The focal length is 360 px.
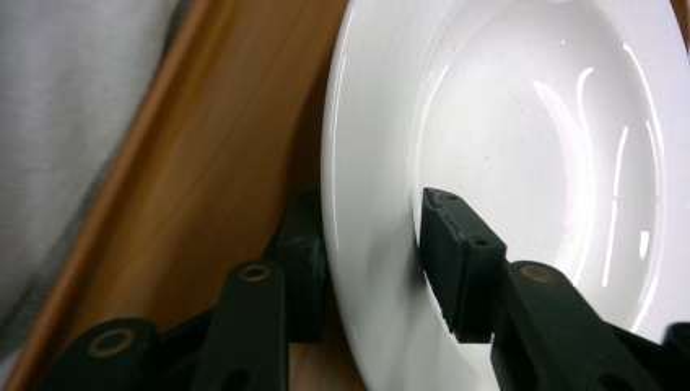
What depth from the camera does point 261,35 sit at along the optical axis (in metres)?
0.104

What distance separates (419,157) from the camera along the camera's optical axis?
0.110m

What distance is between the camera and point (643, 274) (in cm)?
16.4

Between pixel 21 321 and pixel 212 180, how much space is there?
5.0 cm

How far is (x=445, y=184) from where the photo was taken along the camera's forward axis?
11.9cm

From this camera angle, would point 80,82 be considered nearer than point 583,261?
Yes

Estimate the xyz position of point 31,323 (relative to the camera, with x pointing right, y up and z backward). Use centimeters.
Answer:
(-6.7, -2.8, -7.6)

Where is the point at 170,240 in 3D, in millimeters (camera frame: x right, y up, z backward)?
(-45, -12, -91)

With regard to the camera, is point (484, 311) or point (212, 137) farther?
point (212, 137)

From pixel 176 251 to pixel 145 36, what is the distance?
0.176 ft

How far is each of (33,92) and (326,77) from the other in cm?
7.4

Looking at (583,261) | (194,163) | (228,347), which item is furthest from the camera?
(583,261)

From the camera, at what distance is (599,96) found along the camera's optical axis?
0.542 ft

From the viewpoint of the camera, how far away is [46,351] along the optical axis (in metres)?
0.076

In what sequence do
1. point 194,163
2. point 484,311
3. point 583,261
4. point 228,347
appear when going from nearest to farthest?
point 228,347 < point 484,311 < point 194,163 < point 583,261

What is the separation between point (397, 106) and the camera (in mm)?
81

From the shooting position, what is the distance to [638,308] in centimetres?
15.8

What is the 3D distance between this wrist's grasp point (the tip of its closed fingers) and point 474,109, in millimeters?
54

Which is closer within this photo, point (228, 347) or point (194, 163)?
point (228, 347)

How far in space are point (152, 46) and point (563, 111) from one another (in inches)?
6.63

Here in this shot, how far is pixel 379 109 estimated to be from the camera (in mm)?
78

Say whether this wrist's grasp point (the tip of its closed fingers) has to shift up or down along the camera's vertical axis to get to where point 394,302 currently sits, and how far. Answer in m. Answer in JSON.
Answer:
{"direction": "down", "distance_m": 0.018}

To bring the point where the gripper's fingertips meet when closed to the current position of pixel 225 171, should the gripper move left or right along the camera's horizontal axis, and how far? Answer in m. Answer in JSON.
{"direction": "left", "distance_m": 0.042}

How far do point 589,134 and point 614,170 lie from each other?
0.022 metres

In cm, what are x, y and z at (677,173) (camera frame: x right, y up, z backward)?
(15.9, 1.0, -16.8)

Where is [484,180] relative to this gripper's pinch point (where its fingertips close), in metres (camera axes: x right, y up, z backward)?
(0.044, 0.012, -0.021)

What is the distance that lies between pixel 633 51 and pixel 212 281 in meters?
0.198
